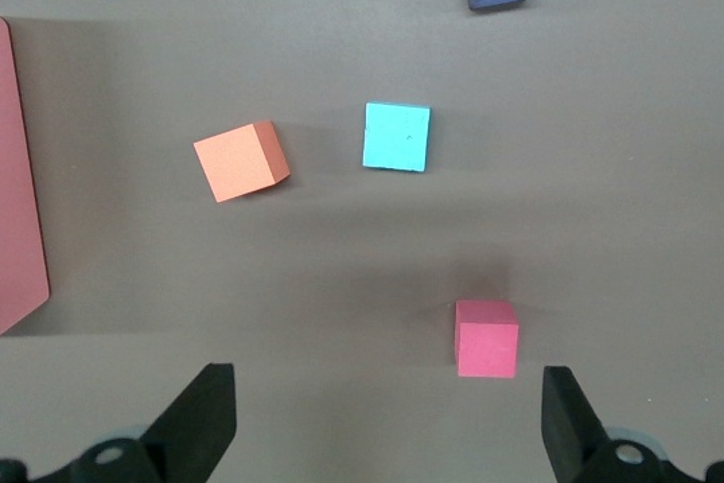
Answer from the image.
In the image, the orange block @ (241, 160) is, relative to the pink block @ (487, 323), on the left.
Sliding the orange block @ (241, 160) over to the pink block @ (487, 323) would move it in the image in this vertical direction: down.
